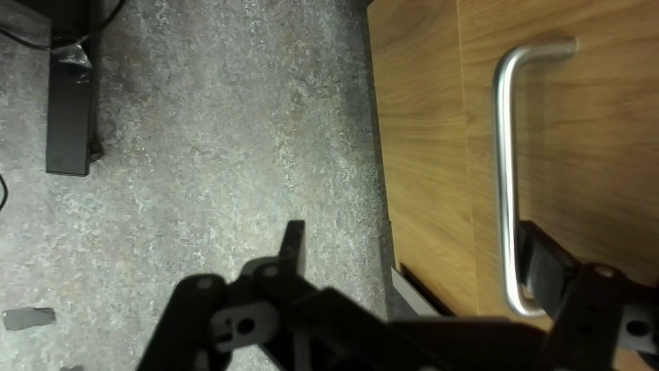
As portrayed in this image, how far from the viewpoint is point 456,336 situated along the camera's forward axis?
0.091 metres

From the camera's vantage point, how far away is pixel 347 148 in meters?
0.921

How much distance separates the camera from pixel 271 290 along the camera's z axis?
10.7cm

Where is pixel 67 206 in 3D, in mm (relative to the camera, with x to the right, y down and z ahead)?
(-567, 43, 813)

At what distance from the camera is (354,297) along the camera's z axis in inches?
39.06

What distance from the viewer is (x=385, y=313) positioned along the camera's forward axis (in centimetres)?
101.9

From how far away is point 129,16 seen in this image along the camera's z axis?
778 millimetres

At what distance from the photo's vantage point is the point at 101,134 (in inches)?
31.67

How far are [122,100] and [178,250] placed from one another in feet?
1.150

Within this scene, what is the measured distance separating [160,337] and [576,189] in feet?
1.153

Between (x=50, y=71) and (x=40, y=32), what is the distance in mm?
98

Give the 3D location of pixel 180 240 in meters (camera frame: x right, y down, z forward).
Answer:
(-0.347, 0.125, 0.873)

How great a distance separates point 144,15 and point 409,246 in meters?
0.723

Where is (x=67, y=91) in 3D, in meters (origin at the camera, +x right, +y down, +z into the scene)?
(-0.500, -0.180, 0.719)

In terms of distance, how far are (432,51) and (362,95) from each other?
1.226 ft

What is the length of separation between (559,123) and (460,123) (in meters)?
0.170

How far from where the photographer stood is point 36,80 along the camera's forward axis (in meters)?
0.764

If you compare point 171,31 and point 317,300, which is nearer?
point 317,300

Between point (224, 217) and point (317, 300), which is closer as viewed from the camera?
point (317, 300)

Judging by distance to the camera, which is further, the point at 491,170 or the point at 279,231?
the point at 279,231

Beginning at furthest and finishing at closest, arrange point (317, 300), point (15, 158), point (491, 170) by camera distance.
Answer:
point (15, 158), point (491, 170), point (317, 300)

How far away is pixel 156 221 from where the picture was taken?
856mm

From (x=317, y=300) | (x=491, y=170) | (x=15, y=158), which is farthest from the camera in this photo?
(x=15, y=158)
